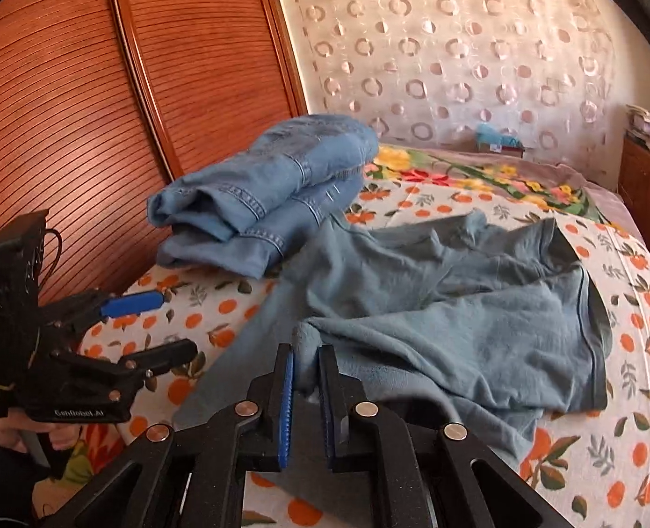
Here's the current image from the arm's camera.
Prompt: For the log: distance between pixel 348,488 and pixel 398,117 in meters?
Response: 2.148

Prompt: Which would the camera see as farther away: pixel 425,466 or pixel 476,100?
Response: pixel 476,100

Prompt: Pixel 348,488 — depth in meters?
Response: 0.128

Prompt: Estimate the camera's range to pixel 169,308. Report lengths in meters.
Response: 0.287

